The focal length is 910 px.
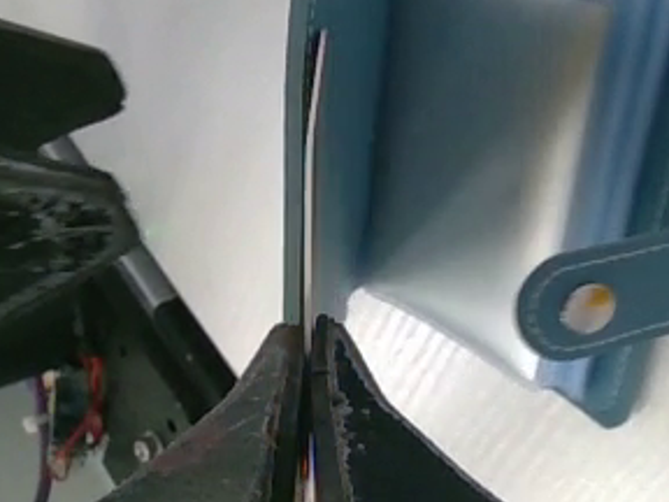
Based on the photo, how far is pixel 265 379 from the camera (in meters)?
0.114

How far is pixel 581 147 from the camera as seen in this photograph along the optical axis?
175 millimetres

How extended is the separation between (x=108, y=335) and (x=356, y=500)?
1.050 feet

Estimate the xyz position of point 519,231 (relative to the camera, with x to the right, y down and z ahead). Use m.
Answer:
(0.039, -0.004, 0.193)

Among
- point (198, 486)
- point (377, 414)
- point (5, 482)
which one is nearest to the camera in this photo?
point (198, 486)

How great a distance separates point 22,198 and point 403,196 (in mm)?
100

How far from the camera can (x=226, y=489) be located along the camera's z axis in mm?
83

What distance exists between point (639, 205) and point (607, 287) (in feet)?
0.074

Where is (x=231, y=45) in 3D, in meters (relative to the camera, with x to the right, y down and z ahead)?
(-0.033, -0.065, 0.287)

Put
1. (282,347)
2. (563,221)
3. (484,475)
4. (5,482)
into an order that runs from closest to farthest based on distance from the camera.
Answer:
(282,347) → (563,221) → (484,475) → (5,482)

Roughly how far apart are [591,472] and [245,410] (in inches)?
5.58

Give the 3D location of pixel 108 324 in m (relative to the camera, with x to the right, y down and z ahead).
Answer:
(-0.094, 0.030, 0.381)

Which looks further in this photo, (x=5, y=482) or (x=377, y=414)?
(x=5, y=482)

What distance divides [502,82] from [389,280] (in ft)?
0.212

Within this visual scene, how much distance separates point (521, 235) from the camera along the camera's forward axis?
0.632 ft

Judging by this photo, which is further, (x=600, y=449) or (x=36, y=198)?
(x=600, y=449)

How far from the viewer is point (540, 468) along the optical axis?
234 millimetres

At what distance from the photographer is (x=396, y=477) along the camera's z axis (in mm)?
85

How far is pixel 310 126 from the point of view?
0.553 ft

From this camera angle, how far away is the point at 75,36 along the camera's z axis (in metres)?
0.365

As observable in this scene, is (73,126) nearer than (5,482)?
Yes

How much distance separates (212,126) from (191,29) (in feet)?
0.109

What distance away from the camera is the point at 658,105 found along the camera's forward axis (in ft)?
0.543
